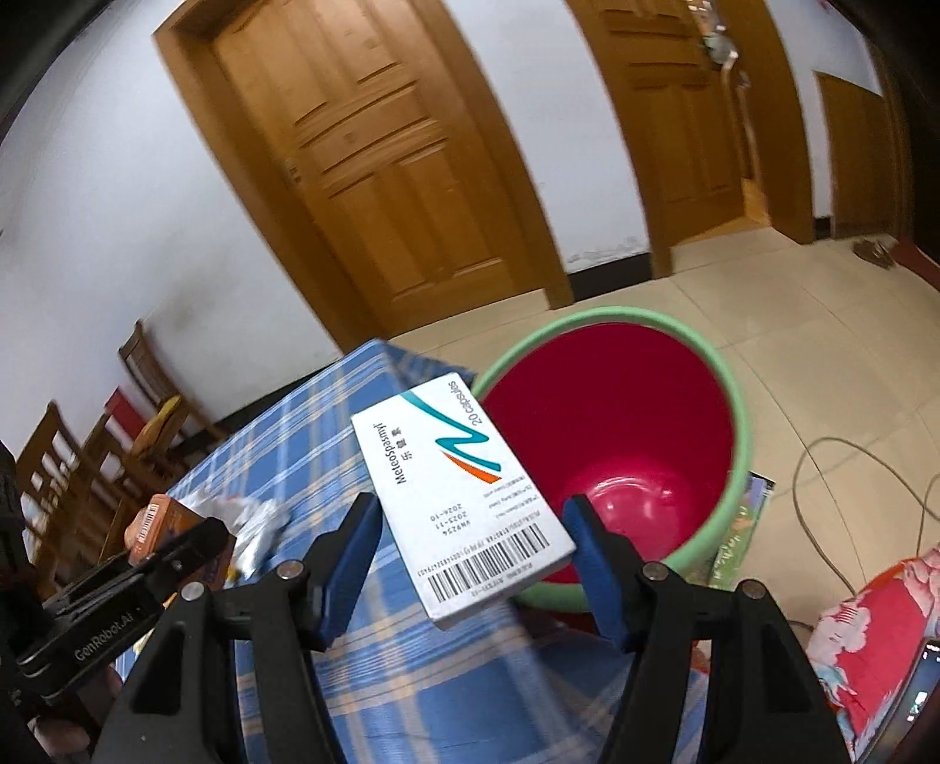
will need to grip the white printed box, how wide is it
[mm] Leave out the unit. 46
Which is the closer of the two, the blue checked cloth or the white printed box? white printed box
